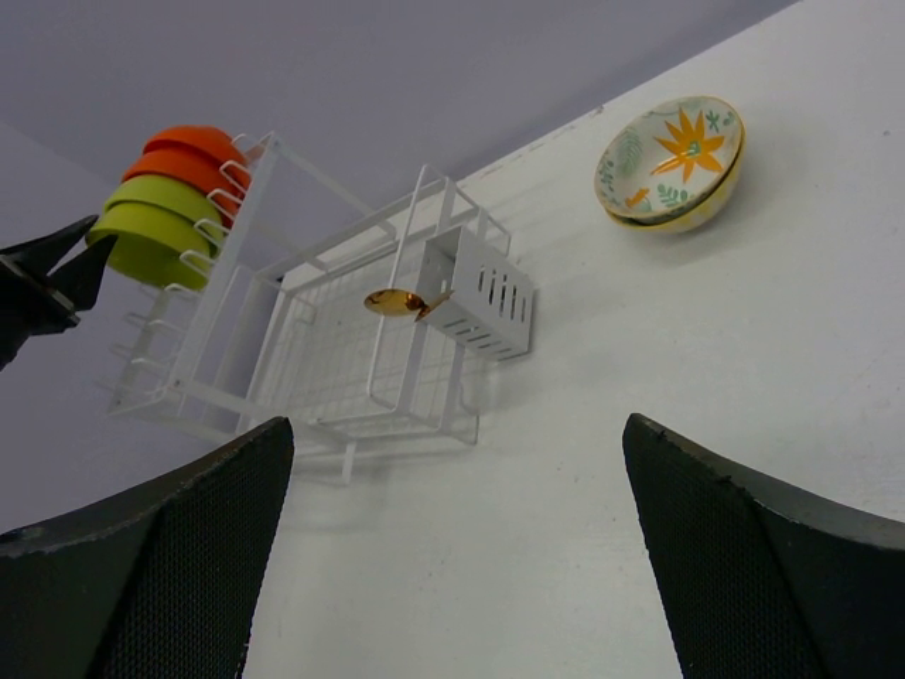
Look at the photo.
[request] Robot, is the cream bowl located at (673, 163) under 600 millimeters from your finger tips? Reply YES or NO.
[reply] YES
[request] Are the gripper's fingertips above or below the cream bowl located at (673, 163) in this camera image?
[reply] below
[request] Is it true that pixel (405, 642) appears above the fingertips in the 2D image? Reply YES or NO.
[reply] NO
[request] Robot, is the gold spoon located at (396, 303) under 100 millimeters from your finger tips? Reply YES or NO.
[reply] NO
